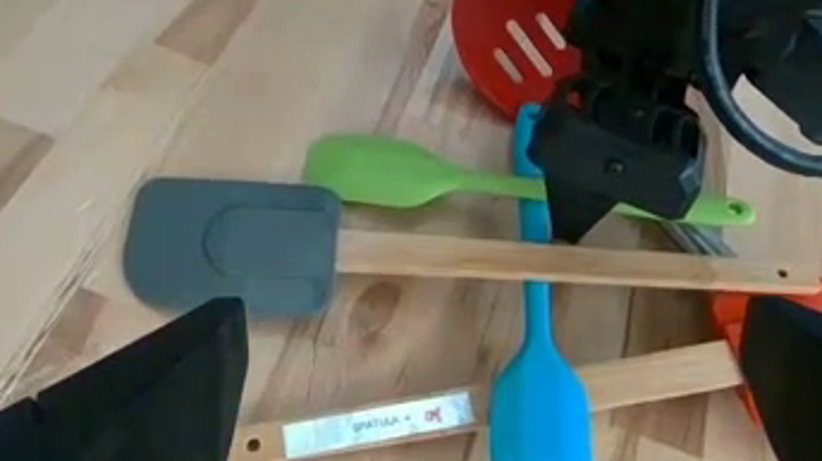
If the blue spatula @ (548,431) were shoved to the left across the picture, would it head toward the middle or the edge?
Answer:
The middle
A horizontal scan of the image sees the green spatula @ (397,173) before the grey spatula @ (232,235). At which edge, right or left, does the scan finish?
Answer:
Left
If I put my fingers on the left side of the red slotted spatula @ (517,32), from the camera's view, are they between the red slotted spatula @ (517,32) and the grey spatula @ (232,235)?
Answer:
Yes
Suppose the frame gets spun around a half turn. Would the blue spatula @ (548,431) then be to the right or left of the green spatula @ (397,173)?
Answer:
Left
